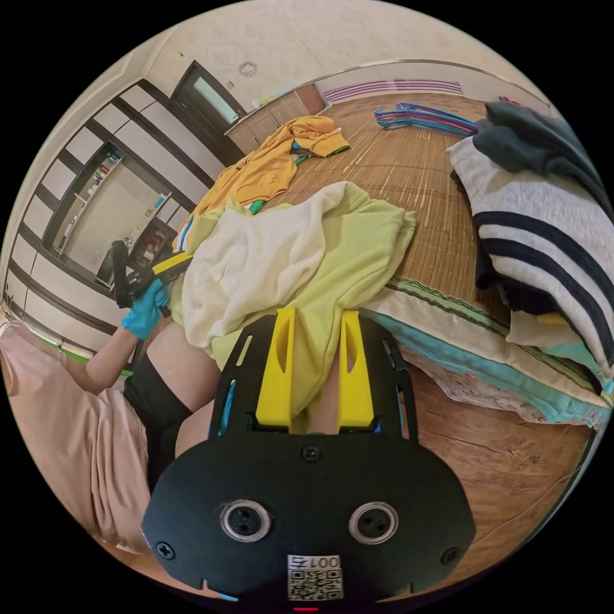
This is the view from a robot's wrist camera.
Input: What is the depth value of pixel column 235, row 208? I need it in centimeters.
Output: 36.5 cm.
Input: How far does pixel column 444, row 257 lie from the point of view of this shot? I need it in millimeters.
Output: 182 mm.
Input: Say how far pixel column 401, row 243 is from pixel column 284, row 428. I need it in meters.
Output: 0.230 m.
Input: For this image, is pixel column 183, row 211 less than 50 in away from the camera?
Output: No.
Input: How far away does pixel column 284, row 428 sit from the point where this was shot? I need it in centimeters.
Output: 5.8 cm.
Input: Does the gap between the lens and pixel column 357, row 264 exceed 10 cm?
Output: Yes.
